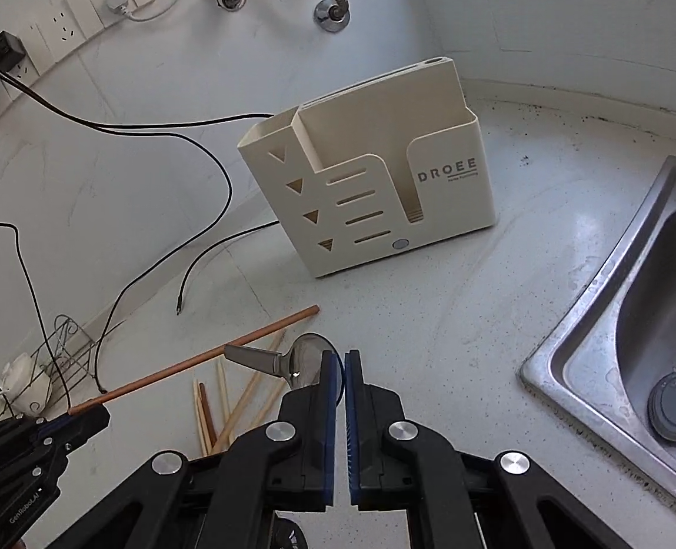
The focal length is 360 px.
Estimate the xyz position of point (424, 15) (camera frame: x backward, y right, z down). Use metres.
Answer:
(-0.571, 0.173, -0.515)

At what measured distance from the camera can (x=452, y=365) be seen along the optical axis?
0.854 ft

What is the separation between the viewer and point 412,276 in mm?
346

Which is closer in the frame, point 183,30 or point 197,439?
point 197,439

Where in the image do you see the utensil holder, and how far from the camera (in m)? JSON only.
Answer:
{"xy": [369, 190], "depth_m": 0.326}

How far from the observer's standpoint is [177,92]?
0.45 m

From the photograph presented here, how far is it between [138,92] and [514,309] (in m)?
0.54

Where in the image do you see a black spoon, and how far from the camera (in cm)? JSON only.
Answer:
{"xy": [289, 543], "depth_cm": 19.3}

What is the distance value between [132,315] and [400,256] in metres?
0.45

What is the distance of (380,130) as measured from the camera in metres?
0.33

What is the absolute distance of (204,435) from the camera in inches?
11.66

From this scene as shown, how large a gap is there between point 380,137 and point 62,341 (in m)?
0.60

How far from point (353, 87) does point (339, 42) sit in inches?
12.21

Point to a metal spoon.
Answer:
(303, 361)

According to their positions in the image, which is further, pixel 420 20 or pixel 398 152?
pixel 420 20

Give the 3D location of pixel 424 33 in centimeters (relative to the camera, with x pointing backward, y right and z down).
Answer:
(-59.0, 17.3, -47.8)

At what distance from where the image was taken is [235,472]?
6.4cm

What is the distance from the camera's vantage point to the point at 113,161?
1.458ft

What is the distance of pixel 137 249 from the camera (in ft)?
1.70

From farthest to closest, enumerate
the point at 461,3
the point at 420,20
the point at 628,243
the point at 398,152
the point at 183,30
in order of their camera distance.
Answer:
1. the point at 420,20
2. the point at 461,3
3. the point at 183,30
4. the point at 398,152
5. the point at 628,243
